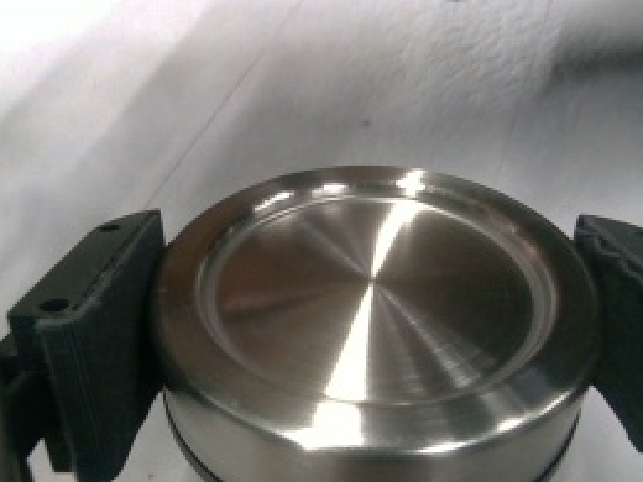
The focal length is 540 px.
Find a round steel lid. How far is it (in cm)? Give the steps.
Pixel: (372, 334)
Endpoints: (161, 355), (594, 355)
Apparent span = 594 - 161 = 433 px
Real span ≈ 6.3 cm
Depth = focal length * real span / apparent span = 540 * 6.3 / 433 = 7.9 cm
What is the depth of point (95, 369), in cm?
7.3
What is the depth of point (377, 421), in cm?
6.9
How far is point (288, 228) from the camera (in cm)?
9.9
